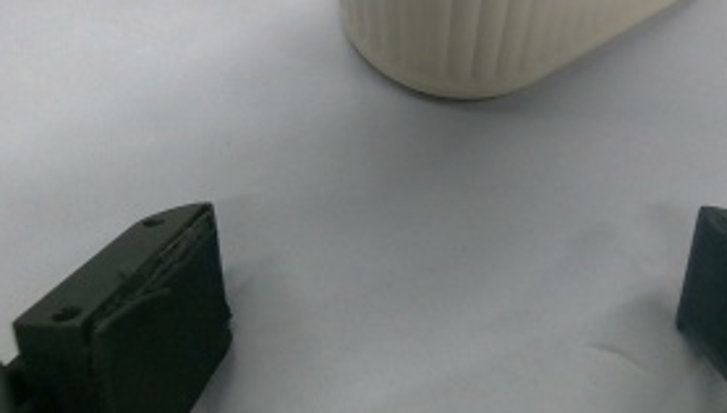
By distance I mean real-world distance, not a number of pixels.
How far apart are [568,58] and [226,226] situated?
0.080 m

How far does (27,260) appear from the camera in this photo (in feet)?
0.368

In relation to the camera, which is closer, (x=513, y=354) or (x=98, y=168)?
(x=513, y=354)

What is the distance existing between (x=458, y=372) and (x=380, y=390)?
14 millimetres

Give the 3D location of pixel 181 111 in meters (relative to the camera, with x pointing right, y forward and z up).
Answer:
(-0.038, 0.126, 0.020)

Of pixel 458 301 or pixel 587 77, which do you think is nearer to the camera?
pixel 458 301

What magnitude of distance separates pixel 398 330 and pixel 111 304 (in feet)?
0.163

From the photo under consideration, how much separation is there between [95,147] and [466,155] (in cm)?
7.6

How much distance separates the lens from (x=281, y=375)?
0.322 feet

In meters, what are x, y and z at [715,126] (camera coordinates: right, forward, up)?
(0.075, 0.116, 0.017)

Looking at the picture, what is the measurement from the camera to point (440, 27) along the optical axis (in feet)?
0.349

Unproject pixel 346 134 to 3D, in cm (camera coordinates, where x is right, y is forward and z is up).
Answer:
(-0.3, 12.1, 1.5)

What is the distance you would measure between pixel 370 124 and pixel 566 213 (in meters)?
0.044

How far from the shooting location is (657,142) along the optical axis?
0.115 m

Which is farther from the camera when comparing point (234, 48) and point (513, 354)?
point (234, 48)

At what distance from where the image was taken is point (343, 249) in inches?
4.27

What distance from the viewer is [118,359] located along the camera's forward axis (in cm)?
6.6

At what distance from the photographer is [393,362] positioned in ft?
0.321

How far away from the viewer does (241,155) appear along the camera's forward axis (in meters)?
0.120

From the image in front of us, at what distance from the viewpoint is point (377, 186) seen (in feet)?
0.375

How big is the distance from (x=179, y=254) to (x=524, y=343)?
59 millimetres
